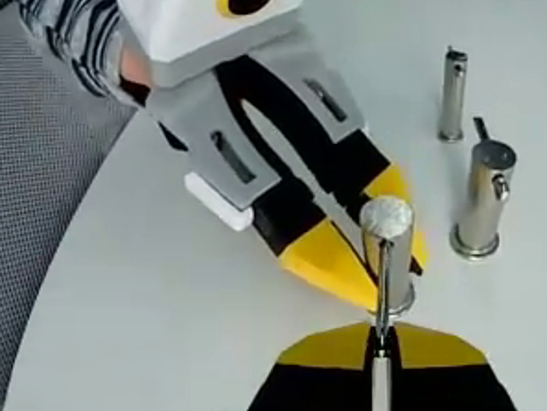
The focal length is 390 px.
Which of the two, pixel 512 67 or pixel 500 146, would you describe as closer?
pixel 500 146

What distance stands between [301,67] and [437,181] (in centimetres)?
11.2

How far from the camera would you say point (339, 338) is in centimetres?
10.5

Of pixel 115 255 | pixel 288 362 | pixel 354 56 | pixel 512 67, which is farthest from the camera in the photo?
pixel 354 56

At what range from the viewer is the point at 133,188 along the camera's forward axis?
10.96 inches

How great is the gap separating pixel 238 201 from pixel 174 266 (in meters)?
0.095

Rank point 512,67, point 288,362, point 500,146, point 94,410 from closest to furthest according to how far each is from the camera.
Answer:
point 288,362, point 500,146, point 94,410, point 512,67

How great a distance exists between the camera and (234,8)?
13.0 cm

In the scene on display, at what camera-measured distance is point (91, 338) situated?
20.2 cm

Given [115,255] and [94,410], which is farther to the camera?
[115,255]

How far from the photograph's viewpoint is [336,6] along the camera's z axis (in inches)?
17.10

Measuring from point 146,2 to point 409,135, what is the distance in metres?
0.193

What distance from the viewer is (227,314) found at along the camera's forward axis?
197mm

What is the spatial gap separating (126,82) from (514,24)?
39.7 centimetres

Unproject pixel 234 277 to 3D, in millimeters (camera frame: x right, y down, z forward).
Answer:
(-22, 39, 211)

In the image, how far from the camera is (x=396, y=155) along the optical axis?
243mm

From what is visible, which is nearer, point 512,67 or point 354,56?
point 512,67

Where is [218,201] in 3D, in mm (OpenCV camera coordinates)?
(-22, -1, 154)

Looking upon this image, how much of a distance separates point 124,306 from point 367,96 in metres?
0.233

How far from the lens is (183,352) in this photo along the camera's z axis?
187mm

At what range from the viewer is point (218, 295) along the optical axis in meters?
0.206

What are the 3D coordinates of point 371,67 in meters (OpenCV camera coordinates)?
(0.084, -0.122, 0.321)

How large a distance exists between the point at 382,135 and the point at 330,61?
120mm
